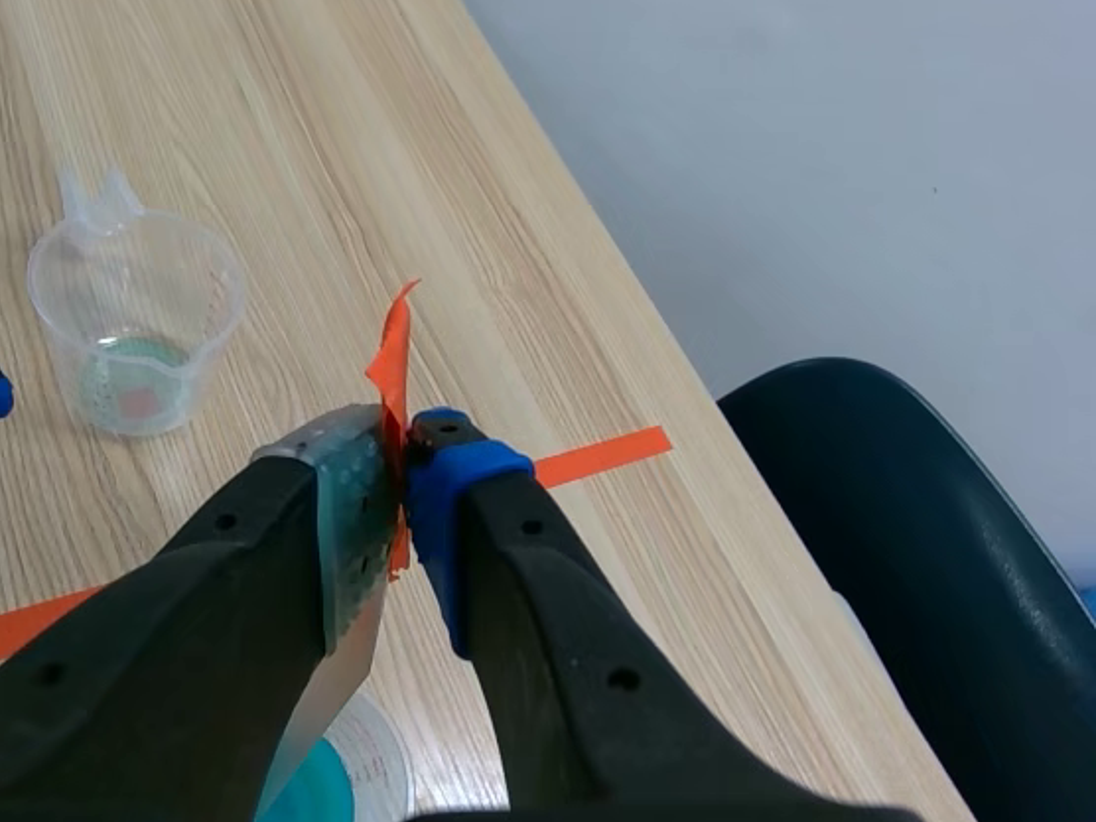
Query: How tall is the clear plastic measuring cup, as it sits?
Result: about 89 mm
